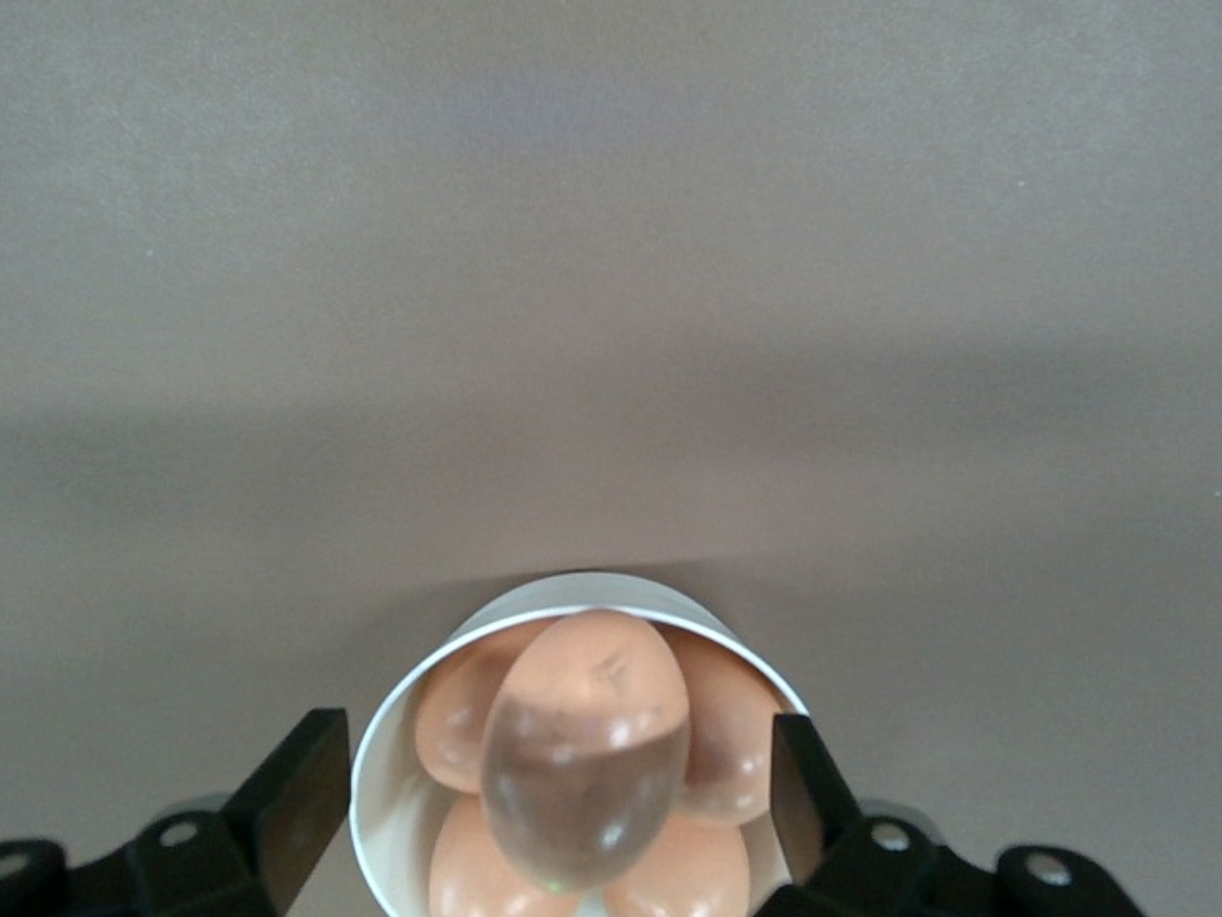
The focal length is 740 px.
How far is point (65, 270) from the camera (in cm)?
18.8
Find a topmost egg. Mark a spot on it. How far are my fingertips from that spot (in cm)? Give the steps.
Where the fingertips would meet: at (567, 730), depth: about 16.4 cm
Topmost egg: at (585, 736), depth: about 14.7 cm
Forward = object depth - fingertip depth = 14.7 - 16.4 = -1.7 cm
Right of the fingertips: about 0.5 cm
Down from the fingertips: about -0.5 cm
Distance = sqrt(forward^2 + right^2 + down^2) = sqrt((-1.7)^2 + 0.5^2 + (-0.5)^2) = 1.8 cm
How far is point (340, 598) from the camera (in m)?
0.216
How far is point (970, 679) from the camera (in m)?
0.231
